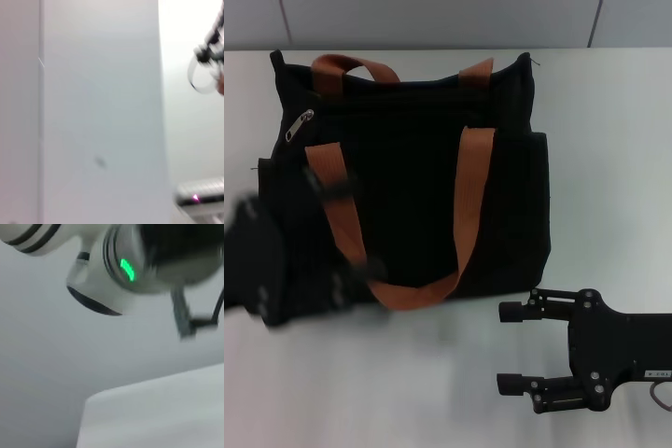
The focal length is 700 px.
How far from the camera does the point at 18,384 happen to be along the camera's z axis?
2.781 feet

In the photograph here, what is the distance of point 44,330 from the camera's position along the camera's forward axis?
83.0 cm

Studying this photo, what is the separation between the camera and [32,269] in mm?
810

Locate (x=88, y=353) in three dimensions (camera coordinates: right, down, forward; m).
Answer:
(-0.027, 0.021, 0.838)

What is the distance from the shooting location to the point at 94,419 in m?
0.774

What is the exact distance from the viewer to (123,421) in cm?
74.5

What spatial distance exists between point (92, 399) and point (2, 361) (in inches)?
4.39

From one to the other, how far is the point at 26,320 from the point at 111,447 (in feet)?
0.686

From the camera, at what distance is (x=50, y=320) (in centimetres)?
82.7

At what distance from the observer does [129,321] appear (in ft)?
2.715

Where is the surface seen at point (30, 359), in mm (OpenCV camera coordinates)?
(-92, 27, 839)

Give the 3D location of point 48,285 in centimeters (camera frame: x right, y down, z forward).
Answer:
(-7.2, -5.8, 81.5)

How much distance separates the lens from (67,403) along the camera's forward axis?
85.4 cm

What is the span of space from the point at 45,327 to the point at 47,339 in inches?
0.61

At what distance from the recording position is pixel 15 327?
0.829 meters

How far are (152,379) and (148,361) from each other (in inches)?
0.98
